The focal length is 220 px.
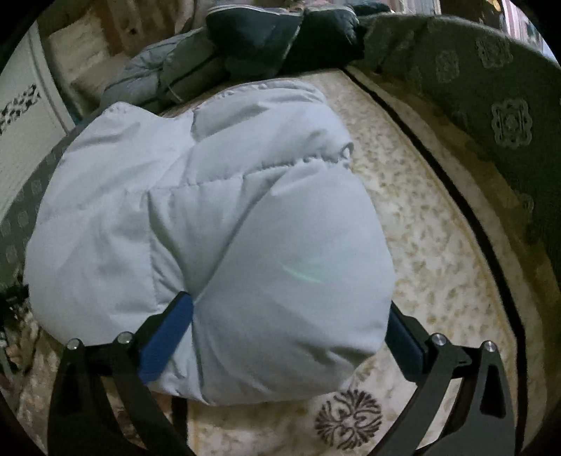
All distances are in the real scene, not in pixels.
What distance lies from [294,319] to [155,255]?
3.80 inches

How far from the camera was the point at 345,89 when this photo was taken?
16.57 inches

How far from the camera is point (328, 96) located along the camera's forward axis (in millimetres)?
415

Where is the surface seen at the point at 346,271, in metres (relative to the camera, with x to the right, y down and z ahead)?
(0.027, 0.017, 0.086)

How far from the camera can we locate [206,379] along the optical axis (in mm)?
91

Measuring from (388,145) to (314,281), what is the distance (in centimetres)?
26.6

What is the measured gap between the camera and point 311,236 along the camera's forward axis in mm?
93

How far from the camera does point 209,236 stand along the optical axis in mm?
115

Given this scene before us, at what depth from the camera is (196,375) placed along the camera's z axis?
9.3cm

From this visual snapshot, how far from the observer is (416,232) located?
0.18 meters

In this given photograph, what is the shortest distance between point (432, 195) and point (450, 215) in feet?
0.10

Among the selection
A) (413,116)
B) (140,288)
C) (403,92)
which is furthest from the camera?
(403,92)

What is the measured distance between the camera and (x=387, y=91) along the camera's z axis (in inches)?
14.10

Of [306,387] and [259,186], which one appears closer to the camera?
[306,387]

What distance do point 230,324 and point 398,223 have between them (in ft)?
0.58

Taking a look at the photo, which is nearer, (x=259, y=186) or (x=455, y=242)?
(x=259, y=186)

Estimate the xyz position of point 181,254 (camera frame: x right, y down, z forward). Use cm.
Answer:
(-5.9, 1.4, 11.9)

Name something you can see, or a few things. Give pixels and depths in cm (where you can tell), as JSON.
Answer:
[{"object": "white cabinet", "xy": [25, 140]}, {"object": "cream floral bedspread", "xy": [431, 231], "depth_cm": 17.3}]
